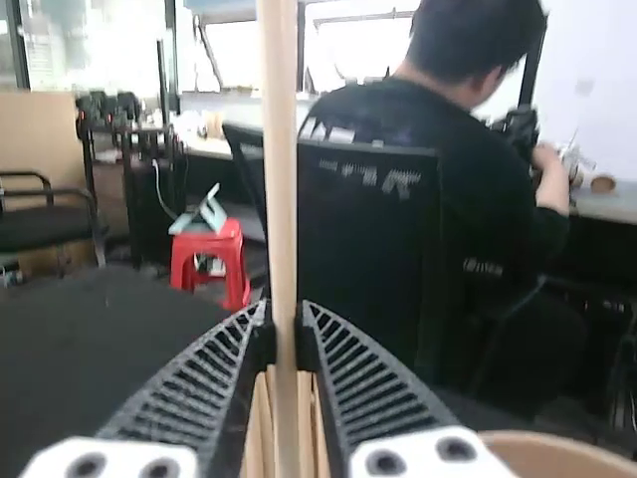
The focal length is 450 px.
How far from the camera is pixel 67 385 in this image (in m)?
0.393

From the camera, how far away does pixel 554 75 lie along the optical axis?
4.247 feet

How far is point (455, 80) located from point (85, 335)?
0.584m

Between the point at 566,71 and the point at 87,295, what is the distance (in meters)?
1.335

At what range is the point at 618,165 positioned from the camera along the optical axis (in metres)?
1.302

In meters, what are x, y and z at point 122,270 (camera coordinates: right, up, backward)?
(-0.248, -0.050, -0.591)

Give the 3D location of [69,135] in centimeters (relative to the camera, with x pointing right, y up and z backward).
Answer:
(-88.4, 35.0, -164.7)

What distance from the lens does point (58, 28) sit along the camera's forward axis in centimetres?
242.6

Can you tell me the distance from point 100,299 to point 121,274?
0.059m

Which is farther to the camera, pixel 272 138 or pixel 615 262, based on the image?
pixel 615 262

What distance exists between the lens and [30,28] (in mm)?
2381

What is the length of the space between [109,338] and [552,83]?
1.343 metres

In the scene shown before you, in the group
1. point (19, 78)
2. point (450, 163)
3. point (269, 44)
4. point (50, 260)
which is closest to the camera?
point (269, 44)

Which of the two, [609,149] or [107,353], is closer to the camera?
[107,353]

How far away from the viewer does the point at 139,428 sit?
0.268ft

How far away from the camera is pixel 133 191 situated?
1.630m

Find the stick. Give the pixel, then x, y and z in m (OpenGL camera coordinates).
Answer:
[280, 149], at (-0.008, 0.020, -0.111)

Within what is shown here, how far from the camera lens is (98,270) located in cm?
59.1
